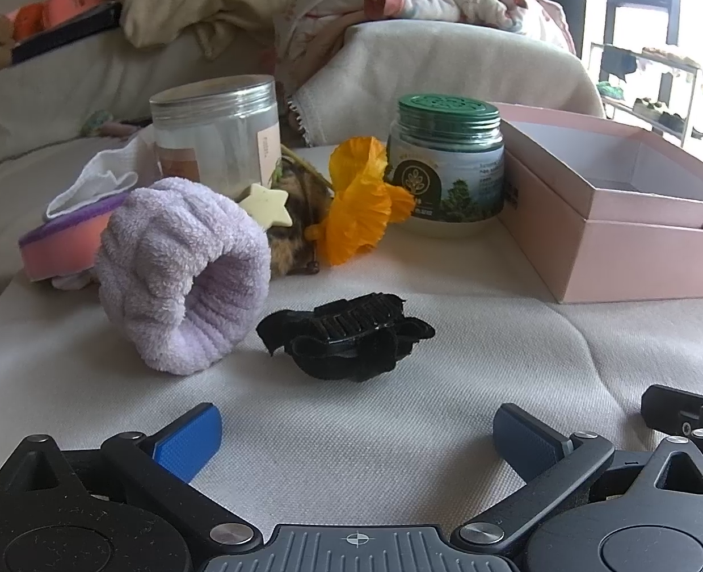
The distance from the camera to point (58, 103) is 33 inches.
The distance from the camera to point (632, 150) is 14 inches.
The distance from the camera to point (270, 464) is 5 inches.
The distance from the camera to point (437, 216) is 10 inches.
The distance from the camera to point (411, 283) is 9 inches.
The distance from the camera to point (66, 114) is 34 inches.
